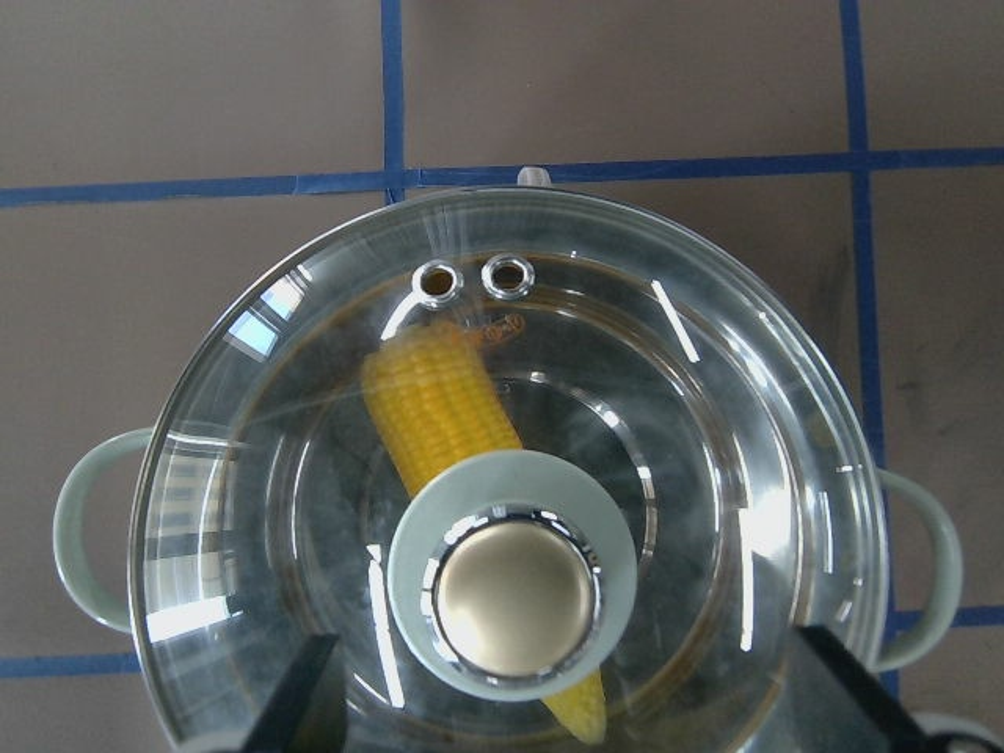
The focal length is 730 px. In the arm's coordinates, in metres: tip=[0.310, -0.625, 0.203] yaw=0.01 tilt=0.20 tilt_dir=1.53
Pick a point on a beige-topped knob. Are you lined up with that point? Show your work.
Beige-topped knob: pixel (518, 595)
Spot straight below the gripper: (558, 637)
Gap right in the picture ~ -0.009 m
Gap up in the picture ~ 0.010 m
Picture right, in the arm's axes = (cos(yaw), sin(yaw)) = (cos(0.01), sin(0.01)) = (1.000, 0.010)
Picture up, in the arm's axes = (-sin(yaw), cos(yaw)) = (-0.010, 1.000)
Move = gap right * picture right + gap up * picture up = -0.009 * (1.000, 0.010) + 0.010 * (-0.010, 1.000) = (-0.009, 0.010) m
Target = tip + move = (0.310, -0.625) + (-0.009, 0.010) = (0.301, -0.615) m
Length of the move = sqrt((-0.009)**2 + 0.010**2) = 0.013 m
Lined up (within 0.02 m)? 0.013 < 0.02, so yes
